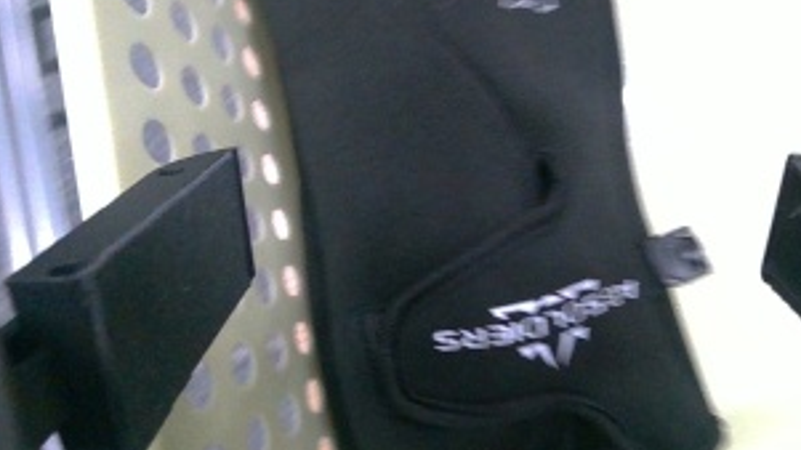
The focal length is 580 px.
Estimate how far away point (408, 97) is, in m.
0.14
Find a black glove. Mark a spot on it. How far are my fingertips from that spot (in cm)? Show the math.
Where the fingertips would meet: pixel (522, 202), depth ≈ 11.2 cm
Black glove: pixel (501, 339), depth ≈ 12.9 cm
Ahead = object depth - fingertip depth = 12.9 - 11.2 = 1.7 cm
Right of the fingertips ≈ -0.3 cm
Down from the fingertips ≈ 3.1 cm
Total distance = sqrt(ahead^2 + right^2 + down^2) = sqrt(1.7^2 + (-0.3)^2 + 3.1^2) = 3.5 cm
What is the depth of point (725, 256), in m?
0.16
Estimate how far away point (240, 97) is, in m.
0.14
